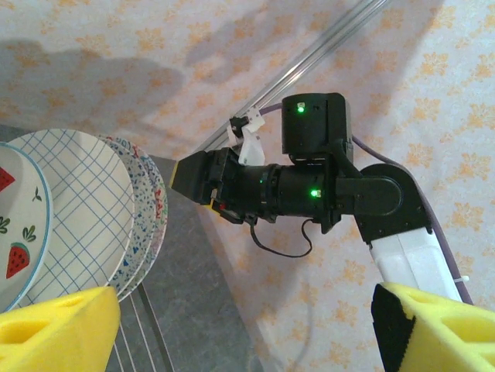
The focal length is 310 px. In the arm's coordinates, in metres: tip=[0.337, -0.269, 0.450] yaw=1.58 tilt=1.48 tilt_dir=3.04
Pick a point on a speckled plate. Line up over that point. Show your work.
Speckled plate: pixel (145, 224)
Going straight down, the gripper lands: below the picture
Error right in the picture: about 0.039 m
Error up in the picture: about 0.225 m
Picture right, in the arm's axes = (cos(yaw), sin(yaw)) = (cos(1.58), sin(1.58)) = (-0.009, 1.000)
Picture up, in the arm's axes = (-sin(yaw), cos(yaw)) = (-1.000, -0.009)
Move = error right * picture right + error up * picture up = 0.039 * (-0.009, 1.000) + 0.225 * (-1.000, -0.009) = (-0.225, 0.037) m
Goal = tip + move = (0.337, -0.269) + (-0.225, 0.037) = (0.112, -0.232) m
Distance to move = sqrt((-0.225)^2 + 0.037^2) = 0.228 m
Lined up already (within 0.02 m)? 0.228 >= 0.02, so no
